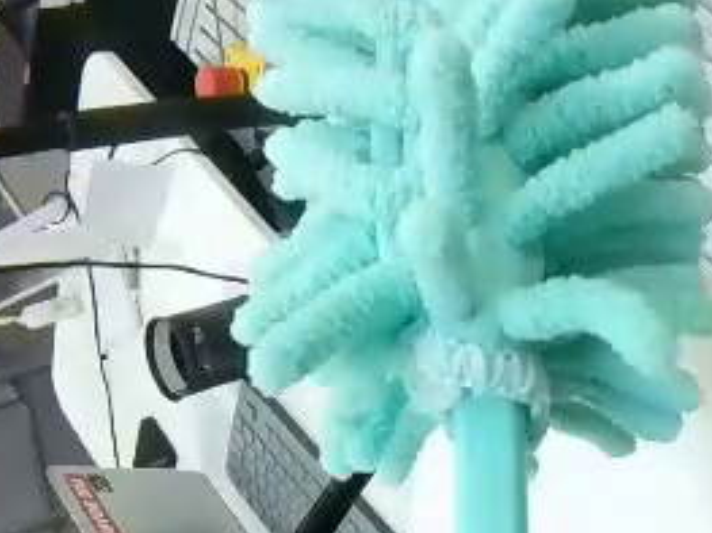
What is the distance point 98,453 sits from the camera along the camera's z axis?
1189 millimetres

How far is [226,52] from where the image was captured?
36.25 inches

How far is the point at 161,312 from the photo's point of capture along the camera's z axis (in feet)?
3.246

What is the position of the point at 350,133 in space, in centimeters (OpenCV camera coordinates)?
(-0.1, -1.8, 13.1)

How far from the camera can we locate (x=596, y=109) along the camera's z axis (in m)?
0.119

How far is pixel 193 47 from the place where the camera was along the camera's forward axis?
942mm

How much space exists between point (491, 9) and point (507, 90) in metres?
0.011

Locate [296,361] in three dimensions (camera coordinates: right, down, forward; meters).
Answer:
(-0.008, 0.012, 0.127)

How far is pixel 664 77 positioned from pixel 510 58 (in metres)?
0.019

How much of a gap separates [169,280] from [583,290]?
0.879 m

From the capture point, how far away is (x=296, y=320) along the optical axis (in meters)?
0.128

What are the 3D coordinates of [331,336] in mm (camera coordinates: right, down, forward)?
(-3, 9, 126)

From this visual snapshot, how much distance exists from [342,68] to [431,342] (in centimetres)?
3.9

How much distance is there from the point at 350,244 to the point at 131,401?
1.006m

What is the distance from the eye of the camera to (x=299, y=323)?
127 millimetres

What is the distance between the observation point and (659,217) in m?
0.123

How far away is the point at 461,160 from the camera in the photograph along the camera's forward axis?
4.59 inches
